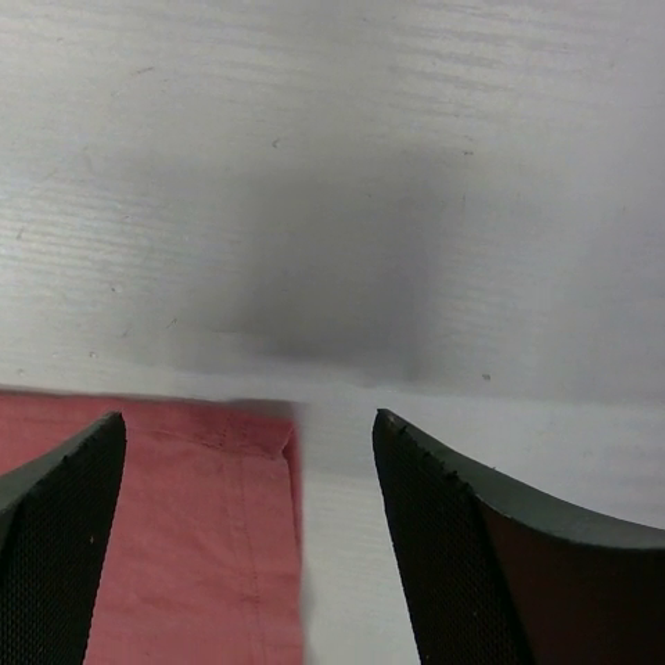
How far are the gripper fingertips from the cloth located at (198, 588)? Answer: Something like 0.106 metres.
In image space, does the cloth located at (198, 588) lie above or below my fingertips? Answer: In the frame, the cloth located at (198, 588) is below the fingertips.
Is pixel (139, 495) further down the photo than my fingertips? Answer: Yes.
